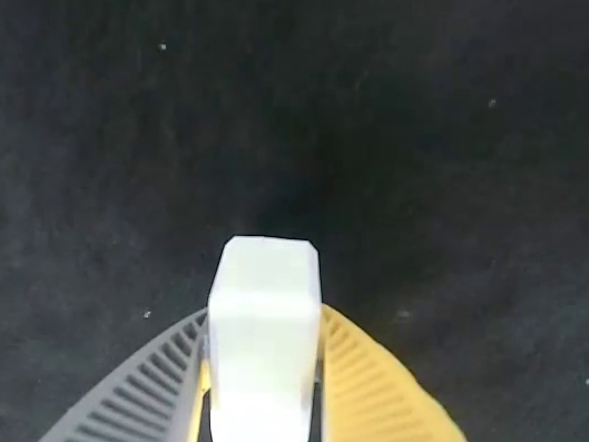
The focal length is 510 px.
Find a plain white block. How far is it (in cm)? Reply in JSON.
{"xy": [265, 371], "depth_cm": 10.6}
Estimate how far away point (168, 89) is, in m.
0.116
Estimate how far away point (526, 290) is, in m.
0.135
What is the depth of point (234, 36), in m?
0.111
